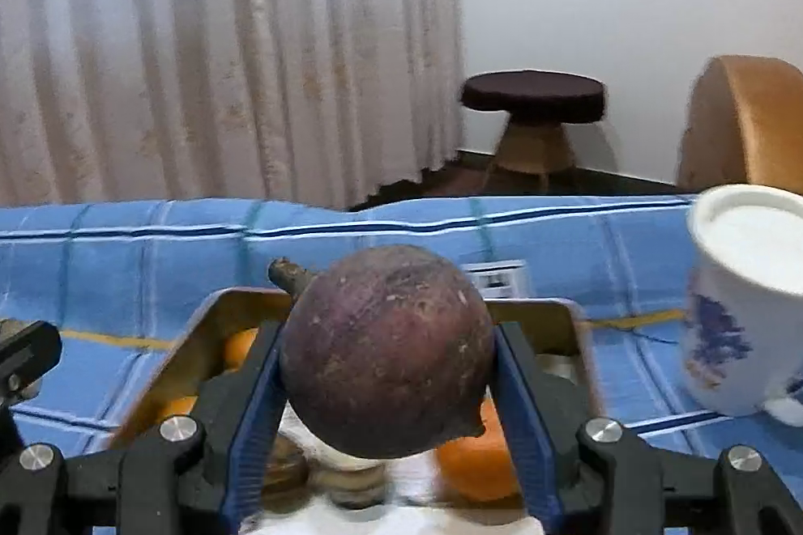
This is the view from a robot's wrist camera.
**What depth direction, closer to the camera or farther from it, takes the white mug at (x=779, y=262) to the large purple fruit at (x=387, y=339)?**
Closer.

**Given a maximum jaw aperture of 30 mm, is the large purple fruit at (x=387, y=339) too wide to be grasped between the jaws? Answer yes or no.**
Yes.

**The white mug: which way does the large purple fruit at (x=387, y=339) have to move to get there, right or left?**
Right.

